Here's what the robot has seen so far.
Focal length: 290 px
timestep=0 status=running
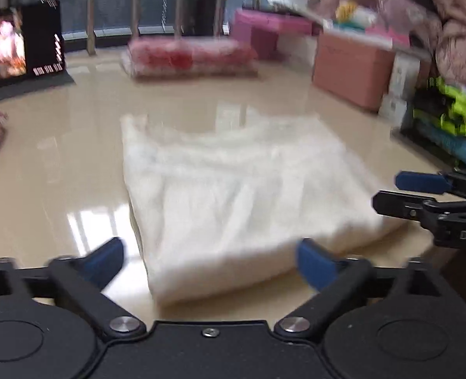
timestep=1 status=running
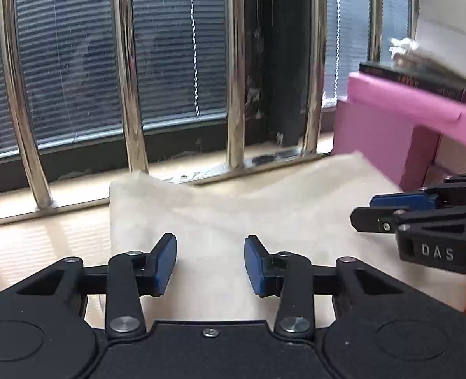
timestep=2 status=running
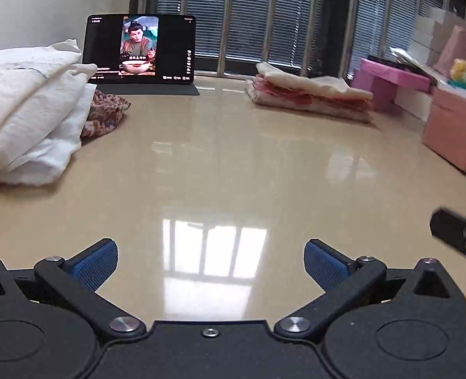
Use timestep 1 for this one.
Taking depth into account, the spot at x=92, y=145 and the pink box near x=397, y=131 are 16.4 in apart.
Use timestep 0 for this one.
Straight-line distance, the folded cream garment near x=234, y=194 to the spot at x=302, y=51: 24.4 in.
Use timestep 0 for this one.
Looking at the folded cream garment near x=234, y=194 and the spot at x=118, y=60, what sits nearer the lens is the folded cream garment near x=234, y=194.
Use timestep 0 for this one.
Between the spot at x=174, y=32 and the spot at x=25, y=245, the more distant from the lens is the spot at x=174, y=32.
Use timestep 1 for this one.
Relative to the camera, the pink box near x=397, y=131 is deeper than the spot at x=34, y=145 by 1.7 in.
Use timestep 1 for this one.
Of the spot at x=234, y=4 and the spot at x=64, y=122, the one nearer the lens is the spot at x=234, y=4.
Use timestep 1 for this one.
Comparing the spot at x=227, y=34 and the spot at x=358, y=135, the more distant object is the spot at x=358, y=135.
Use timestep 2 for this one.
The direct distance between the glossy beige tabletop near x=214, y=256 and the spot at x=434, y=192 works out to 13.3 in.
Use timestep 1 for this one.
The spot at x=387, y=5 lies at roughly 15.7 in from the camera.
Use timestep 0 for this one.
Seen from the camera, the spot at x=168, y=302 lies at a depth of 6.6 in.
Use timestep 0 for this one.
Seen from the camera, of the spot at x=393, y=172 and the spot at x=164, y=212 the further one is the spot at x=393, y=172.
